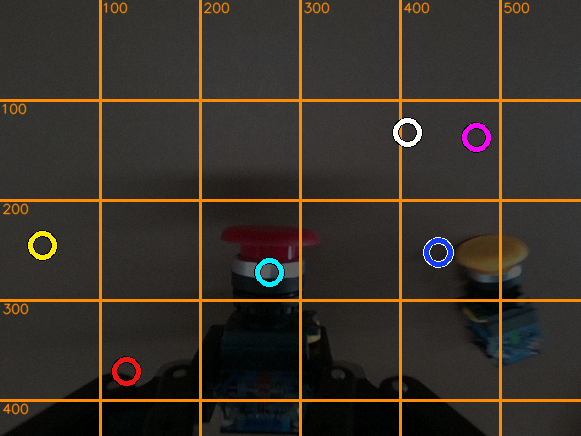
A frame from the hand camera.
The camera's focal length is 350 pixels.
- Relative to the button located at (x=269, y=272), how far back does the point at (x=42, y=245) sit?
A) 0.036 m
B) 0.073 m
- B
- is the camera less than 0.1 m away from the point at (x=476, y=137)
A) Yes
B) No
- B
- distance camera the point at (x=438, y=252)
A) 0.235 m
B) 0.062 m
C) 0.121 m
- A
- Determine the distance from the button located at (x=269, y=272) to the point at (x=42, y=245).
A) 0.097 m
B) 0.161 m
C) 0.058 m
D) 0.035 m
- B
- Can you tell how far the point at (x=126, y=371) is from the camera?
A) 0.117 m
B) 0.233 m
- B
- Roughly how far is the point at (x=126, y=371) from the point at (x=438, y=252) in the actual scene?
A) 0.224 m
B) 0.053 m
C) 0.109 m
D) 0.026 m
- A
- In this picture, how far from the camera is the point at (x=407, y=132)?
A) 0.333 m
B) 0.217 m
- B
